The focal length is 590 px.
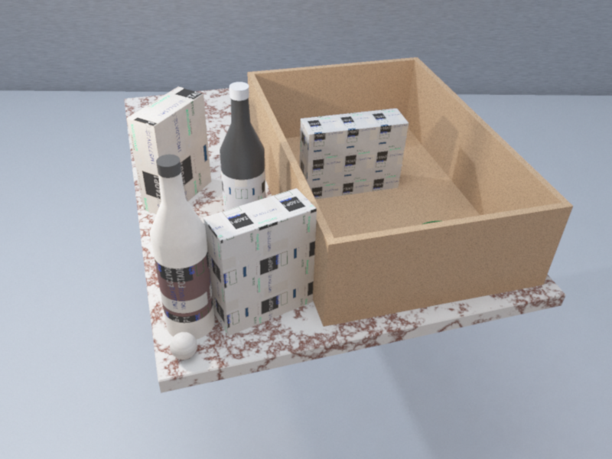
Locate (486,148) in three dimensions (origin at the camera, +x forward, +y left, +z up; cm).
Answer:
(112.1, -34.1, 15.4)

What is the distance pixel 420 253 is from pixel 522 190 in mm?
263

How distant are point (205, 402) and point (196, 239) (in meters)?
1.187

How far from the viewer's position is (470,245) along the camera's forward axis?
917 millimetres

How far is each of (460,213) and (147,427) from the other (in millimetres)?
1173

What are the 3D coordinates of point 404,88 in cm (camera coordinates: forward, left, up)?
(140.2, -23.3, 33.4)

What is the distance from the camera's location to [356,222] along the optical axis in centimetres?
114.9

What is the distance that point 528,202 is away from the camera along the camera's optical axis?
3.328ft

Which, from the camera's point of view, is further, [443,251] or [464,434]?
[464,434]

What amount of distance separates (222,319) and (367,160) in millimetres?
456

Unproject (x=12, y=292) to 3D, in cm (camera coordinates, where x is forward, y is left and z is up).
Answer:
(221.1, 109.6, -23.6)

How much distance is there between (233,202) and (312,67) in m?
0.446

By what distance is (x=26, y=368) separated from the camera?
1.942m

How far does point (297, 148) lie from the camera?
4.468ft

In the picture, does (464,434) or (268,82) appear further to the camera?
(464,434)

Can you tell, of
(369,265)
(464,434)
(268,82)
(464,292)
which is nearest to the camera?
(369,265)

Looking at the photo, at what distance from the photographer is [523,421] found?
1831mm

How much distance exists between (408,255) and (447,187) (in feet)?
1.339

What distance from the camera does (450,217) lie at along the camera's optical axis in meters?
1.170

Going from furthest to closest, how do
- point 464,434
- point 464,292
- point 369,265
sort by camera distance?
point 464,434 > point 464,292 > point 369,265

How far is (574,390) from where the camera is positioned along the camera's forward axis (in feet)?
6.326

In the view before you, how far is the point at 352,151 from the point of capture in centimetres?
115.5
